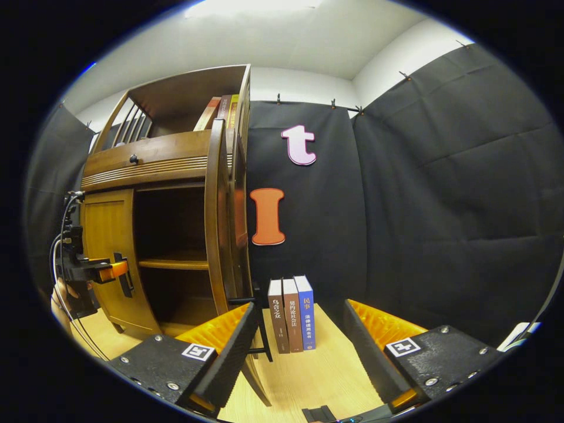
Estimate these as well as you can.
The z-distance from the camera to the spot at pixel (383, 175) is 0.89 meters.
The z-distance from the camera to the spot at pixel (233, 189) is 0.43 meters.
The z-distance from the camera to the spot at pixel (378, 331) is 0.08 meters.
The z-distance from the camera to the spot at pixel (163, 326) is 0.43 meters.
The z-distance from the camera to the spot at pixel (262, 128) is 0.99 meters.
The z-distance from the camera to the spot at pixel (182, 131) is 0.79 meters.
